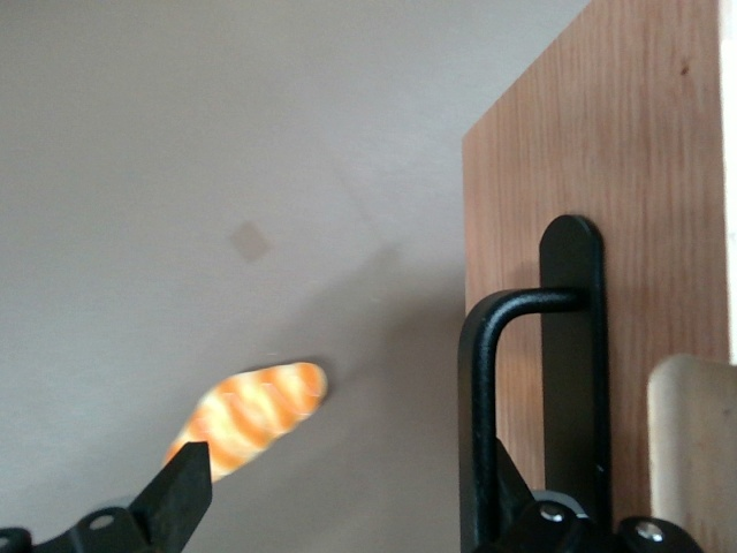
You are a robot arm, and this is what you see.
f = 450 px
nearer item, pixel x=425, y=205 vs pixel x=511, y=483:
pixel x=511, y=483
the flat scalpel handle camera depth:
not in the image
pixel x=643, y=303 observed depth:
12.0 cm
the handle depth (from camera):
12.8 cm
